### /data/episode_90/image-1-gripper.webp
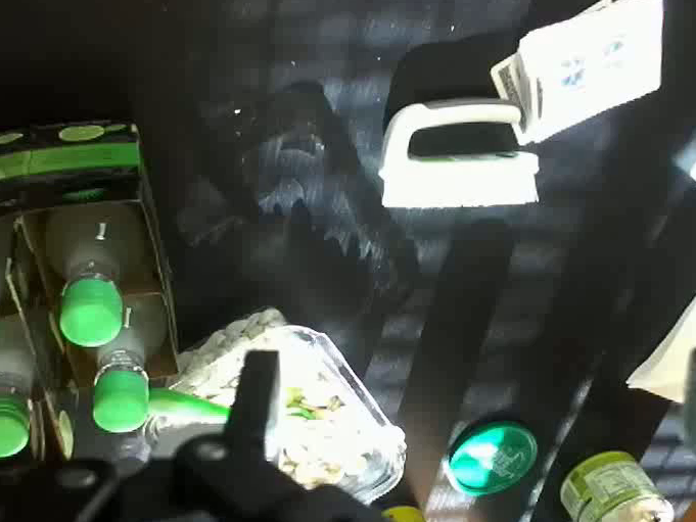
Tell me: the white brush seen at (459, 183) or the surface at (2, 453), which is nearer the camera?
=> the surface at (2, 453)
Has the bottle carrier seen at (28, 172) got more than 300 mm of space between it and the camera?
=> yes
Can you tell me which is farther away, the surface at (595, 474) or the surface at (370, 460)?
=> the surface at (595, 474)
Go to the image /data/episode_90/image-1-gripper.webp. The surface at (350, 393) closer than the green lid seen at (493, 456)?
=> yes
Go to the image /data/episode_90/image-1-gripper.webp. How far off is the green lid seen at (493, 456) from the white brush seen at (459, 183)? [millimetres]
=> 305 mm
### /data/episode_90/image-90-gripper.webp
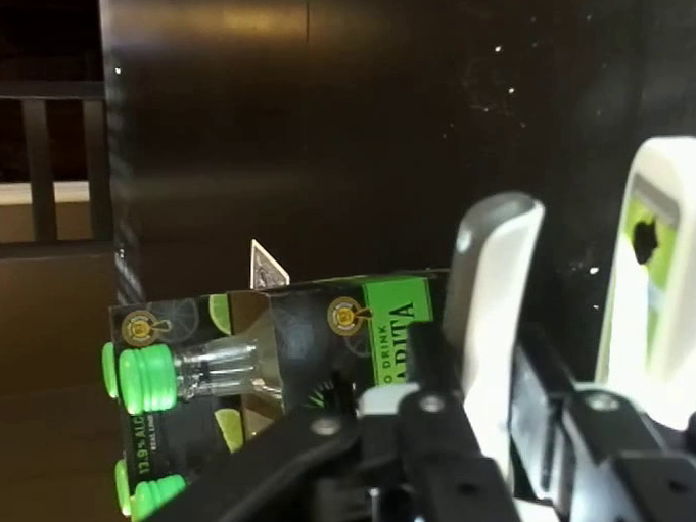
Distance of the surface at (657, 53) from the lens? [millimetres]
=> 256 mm
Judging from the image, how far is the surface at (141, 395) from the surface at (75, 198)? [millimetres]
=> 2497 mm
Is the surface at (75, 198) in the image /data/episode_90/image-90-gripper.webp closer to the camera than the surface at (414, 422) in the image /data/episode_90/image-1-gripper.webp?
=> no
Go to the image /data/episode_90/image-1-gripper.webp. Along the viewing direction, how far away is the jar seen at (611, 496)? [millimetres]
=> 722 mm
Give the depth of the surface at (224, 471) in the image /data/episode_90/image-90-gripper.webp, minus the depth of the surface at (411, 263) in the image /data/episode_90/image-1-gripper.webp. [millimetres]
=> -451 mm
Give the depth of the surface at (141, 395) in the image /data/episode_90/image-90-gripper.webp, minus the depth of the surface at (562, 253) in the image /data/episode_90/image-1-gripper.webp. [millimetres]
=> -301 mm
